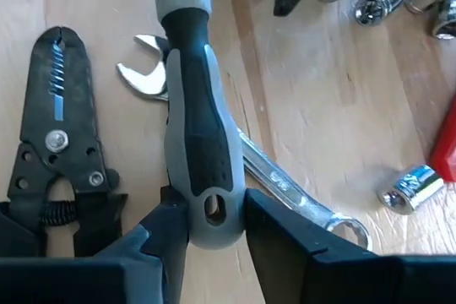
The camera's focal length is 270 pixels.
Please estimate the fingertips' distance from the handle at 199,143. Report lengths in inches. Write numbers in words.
One inch

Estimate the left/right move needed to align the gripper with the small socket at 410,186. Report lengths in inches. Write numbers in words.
Right by four inches

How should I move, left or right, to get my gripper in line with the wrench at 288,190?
Right

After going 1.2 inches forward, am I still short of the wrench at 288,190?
No

